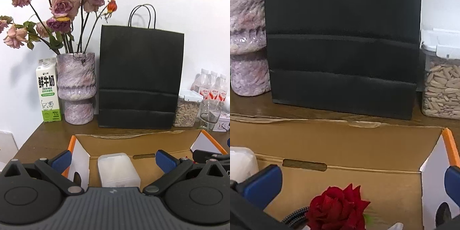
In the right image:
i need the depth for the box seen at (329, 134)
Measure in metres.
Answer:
Roughly 0.281m.
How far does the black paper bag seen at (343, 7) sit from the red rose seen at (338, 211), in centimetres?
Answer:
My estimate is 27.9cm.
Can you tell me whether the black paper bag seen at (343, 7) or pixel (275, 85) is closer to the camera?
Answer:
The black paper bag seen at (343, 7) is closer to the camera.
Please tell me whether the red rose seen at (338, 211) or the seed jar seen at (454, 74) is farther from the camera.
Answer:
The seed jar.
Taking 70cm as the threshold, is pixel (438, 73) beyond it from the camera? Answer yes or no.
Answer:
no
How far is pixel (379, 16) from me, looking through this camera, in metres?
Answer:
Maybe 0.331m.
